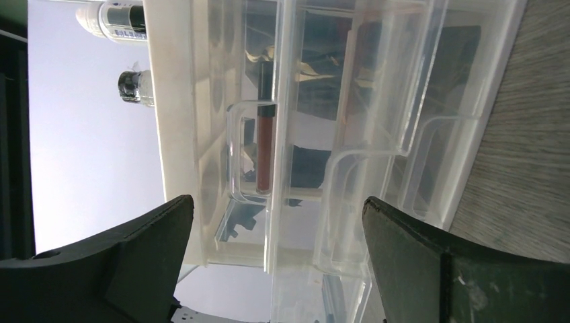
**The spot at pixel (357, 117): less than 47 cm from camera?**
Yes.

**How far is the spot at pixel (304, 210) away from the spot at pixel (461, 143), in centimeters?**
approx 12.0 cm

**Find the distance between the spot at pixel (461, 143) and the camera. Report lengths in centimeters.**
Depth: 19.6 cm.

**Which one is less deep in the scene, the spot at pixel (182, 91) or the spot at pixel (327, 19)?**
That's the spot at pixel (327, 19).

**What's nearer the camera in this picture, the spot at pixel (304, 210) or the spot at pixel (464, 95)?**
That would be the spot at pixel (464, 95).

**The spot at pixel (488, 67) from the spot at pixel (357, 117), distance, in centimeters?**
About 8.4 cm apart.

